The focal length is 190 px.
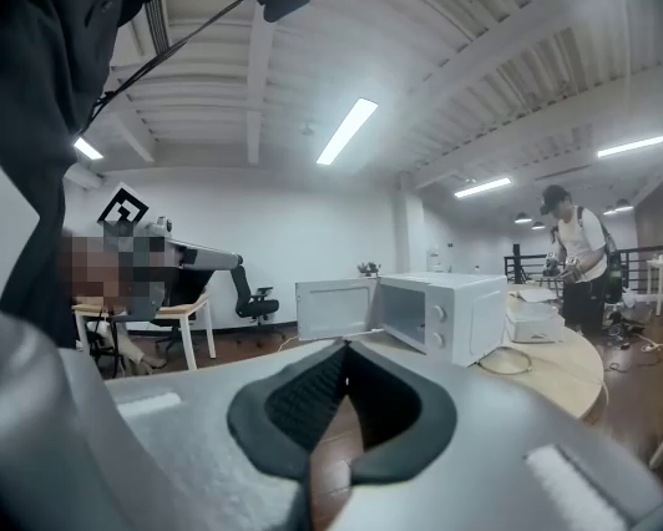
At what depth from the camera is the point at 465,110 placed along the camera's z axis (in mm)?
1612

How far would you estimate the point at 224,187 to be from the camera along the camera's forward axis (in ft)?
8.855

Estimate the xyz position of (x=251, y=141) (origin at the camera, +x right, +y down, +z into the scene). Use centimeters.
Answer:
(-109.2, -161.6, 210.9)

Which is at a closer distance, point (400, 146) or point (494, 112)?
point (494, 112)

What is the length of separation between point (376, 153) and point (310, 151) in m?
1.167

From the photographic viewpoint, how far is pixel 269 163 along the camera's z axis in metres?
2.892

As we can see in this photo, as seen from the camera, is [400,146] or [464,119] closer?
[464,119]

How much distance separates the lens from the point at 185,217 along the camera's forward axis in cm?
252.4

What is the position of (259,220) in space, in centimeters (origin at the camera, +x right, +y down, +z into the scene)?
(-116.9, -72.4, 291.8)

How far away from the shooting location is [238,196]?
2.783 meters

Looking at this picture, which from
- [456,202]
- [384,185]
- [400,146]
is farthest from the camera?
[456,202]

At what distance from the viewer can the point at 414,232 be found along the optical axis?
3658 mm

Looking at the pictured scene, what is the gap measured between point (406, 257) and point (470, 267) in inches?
103.62

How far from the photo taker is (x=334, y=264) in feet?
11.035

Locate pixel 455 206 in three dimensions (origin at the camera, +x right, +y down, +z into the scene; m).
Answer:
(3.384, -1.589, 4.378)

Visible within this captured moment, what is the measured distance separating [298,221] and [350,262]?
1200 mm

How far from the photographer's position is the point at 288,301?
3136 mm

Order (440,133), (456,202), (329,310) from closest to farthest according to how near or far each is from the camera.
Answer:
(329,310), (440,133), (456,202)

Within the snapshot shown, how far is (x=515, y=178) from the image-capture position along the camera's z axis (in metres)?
3.108

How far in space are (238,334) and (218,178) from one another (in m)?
2.477

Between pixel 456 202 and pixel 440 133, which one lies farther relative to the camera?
pixel 456 202

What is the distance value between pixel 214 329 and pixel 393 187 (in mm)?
4266

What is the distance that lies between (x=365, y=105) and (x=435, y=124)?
1.555 m
